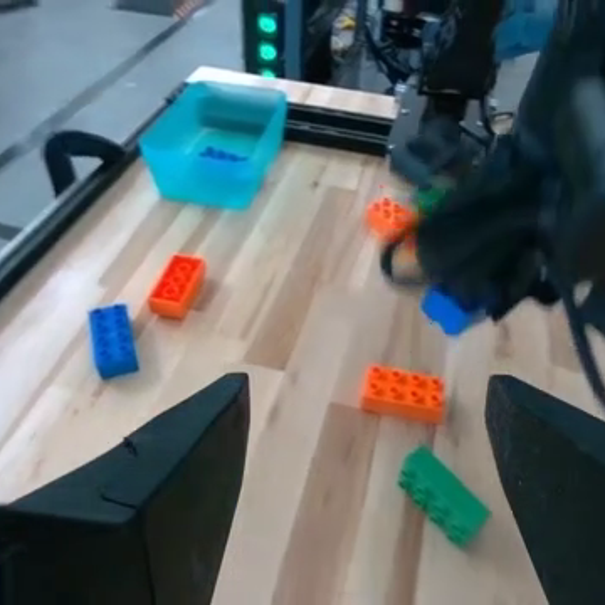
<question>Check the distance from my fingertips to the red-orange block at pixel (173, 296). Measure in centimeters. No need to be exact.</question>
<answer>40 centimetres.</answer>
<question>The gripper tips — how far from the green block at pixel (449, 503) (centimeters)? No need to be exact.</question>
<answer>28 centimetres.</answer>
<question>Is the gripper to the left of the blue brick at pixel (110, 318) in the image?</question>
<answer>No.</answer>
<question>How far should the end effector advance along its axis to be level with the blue brick at pixel (110, 318) (centimeters)? No need to be exact.</question>
<answer>33 centimetres.</answer>
